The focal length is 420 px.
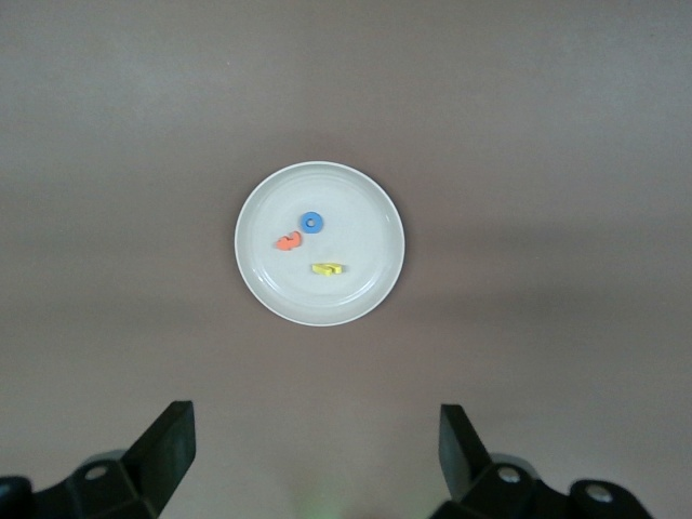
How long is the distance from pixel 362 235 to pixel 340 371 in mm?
190

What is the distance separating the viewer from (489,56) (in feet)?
1.489

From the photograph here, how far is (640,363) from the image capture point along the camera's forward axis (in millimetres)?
550

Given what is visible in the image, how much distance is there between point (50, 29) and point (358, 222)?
0.399 metres

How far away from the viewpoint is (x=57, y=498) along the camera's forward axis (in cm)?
10.2

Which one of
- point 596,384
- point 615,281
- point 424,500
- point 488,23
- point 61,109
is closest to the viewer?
point 488,23

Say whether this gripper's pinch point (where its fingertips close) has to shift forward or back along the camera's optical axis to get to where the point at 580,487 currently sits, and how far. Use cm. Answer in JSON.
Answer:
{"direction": "back", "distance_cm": 6.5}

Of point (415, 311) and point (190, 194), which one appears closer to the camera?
point (190, 194)

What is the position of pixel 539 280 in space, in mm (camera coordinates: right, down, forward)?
(238, 24, 522)

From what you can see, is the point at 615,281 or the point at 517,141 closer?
the point at 517,141

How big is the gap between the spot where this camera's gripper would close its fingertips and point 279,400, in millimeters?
442

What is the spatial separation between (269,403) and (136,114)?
15.86 inches

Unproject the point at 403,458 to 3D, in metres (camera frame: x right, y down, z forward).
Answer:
(0.079, 0.285, 0.599)

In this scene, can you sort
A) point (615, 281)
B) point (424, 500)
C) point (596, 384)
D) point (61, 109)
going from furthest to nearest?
point (424, 500), point (596, 384), point (615, 281), point (61, 109)

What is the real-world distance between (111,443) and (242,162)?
0.453m

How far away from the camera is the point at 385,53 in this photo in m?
0.455

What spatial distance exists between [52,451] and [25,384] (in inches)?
4.42

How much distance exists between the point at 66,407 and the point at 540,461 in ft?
2.224

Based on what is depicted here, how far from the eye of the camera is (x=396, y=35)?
1.475 feet

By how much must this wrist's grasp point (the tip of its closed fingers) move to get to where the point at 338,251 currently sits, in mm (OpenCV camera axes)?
(-1, -72, 348)

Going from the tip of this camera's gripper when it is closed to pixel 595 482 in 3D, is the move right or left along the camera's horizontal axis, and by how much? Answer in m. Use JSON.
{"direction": "right", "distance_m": 0.070}

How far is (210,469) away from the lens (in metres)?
0.611

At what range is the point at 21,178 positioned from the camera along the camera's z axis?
0.498 meters

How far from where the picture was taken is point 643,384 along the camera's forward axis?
0.558m

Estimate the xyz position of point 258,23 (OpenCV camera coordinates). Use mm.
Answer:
(-97, -257, 448)

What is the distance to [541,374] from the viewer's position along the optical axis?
1.828ft
